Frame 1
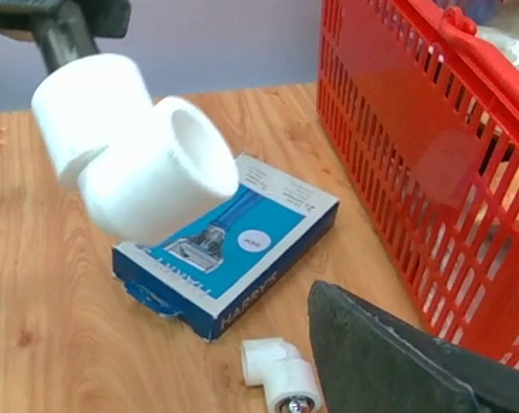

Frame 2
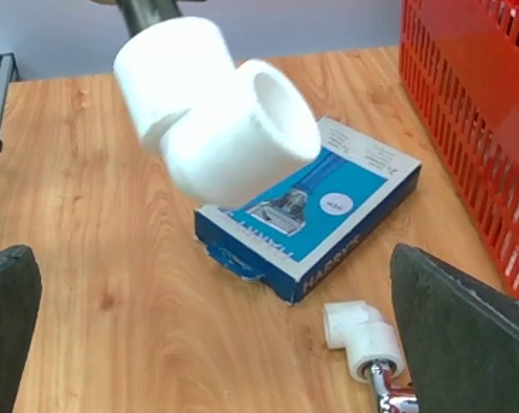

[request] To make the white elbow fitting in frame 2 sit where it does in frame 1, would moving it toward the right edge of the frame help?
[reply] no
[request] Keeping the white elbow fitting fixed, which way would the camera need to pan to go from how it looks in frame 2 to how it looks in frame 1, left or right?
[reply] right
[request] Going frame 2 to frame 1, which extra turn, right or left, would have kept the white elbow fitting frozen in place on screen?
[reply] left
